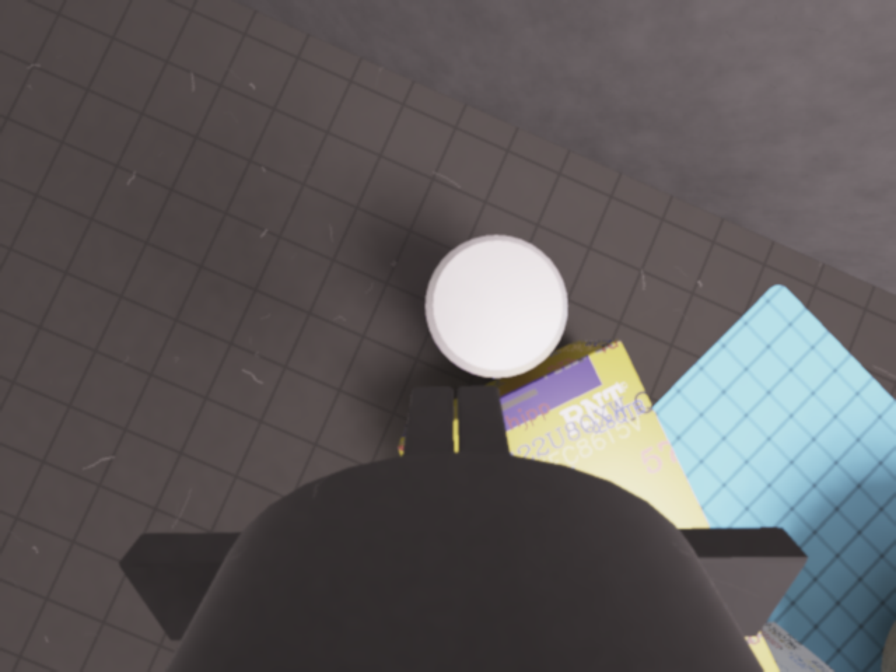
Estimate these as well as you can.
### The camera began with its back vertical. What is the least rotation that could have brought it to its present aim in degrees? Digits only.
88

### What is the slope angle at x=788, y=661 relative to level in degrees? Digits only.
90

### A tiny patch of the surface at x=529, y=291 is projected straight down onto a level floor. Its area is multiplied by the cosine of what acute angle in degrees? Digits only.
0

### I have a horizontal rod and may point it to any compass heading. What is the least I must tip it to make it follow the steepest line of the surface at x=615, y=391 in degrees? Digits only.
0

